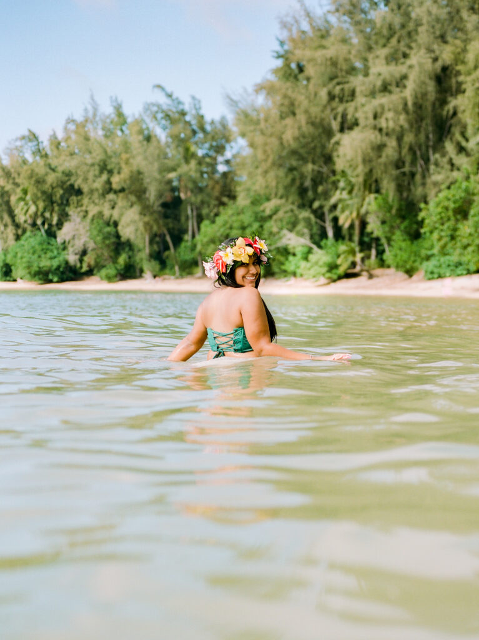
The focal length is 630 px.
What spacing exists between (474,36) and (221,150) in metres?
21.1

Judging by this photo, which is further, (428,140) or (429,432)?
(428,140)

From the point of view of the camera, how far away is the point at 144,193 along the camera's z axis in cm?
4422

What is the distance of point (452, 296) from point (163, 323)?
15345 millimetres

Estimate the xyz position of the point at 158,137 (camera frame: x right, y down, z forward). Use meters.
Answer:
(-5.74, -13.00, 44.84)

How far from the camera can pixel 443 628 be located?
5.16 feet

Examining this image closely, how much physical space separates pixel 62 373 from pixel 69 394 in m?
1.08

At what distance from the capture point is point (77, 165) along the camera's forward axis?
157 ft

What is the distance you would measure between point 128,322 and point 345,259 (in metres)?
23.3

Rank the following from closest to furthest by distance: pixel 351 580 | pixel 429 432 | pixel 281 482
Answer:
1. pixel 351 580
2. pixel 281 482
3. pixel 429 432

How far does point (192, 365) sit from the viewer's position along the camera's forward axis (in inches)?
234

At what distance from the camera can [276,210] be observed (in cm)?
3822

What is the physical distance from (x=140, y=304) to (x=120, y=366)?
14.3m

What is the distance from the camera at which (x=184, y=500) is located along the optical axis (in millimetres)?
2357

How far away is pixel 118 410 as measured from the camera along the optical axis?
3.97 meters

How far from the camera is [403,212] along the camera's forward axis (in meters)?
31.7

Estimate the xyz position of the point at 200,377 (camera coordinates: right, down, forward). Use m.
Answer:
(-0.33, 0.48, 5.30)

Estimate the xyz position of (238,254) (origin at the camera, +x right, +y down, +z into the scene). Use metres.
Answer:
(-0.01, -0.60, 5.69)

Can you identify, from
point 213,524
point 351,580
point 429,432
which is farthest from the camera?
point 429,432

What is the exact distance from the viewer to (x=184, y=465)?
279 cm

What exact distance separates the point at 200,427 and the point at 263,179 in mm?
33226

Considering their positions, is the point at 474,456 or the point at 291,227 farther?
the point at 291,227

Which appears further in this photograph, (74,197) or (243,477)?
(74,197)
